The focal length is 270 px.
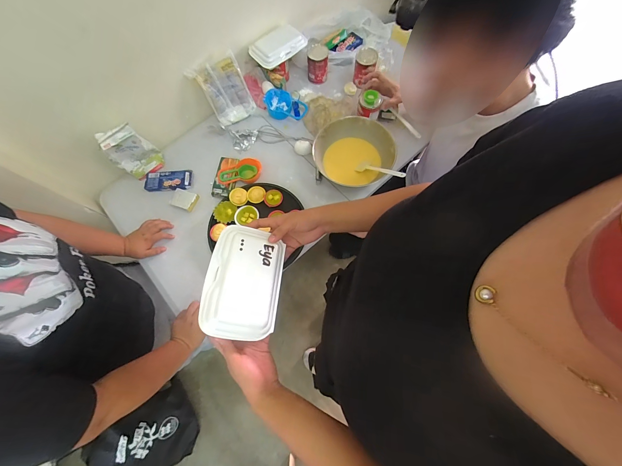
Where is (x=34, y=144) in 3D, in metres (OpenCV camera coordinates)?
(-0.688, -0.219, 0.658)

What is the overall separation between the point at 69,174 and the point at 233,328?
0.717 metres

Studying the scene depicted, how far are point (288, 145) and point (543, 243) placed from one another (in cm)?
76.4

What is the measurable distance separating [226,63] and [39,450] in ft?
2.966

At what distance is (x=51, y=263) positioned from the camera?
1.479ft

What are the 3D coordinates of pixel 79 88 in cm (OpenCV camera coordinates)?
(-59.0, -36.9, 67.6)

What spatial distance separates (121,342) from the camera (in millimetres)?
544

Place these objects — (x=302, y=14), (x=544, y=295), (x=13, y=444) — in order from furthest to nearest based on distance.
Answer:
1. (x=302, y=14)
2. (x=13, y=444)
3. (x=544, y=295)

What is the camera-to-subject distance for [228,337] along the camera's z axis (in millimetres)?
403

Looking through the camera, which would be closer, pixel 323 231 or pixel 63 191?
pixel 323 231

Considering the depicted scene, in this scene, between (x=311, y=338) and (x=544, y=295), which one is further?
(x=311, y=338)

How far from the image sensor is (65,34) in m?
0.593

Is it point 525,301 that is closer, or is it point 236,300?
point 525,301

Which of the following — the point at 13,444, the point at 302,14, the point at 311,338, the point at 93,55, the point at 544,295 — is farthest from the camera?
the point at 311,338

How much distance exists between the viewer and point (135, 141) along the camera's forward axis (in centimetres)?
70.8

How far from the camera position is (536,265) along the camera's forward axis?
0.192 metres

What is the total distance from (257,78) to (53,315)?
2.681 ft

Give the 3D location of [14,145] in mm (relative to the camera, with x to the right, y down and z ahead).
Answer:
(-689, -202, 615)

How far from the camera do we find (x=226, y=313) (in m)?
0.399

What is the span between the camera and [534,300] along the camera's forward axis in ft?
0.601

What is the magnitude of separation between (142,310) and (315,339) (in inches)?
33.54

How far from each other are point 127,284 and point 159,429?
0.761m

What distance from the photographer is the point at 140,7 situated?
0.611 metres
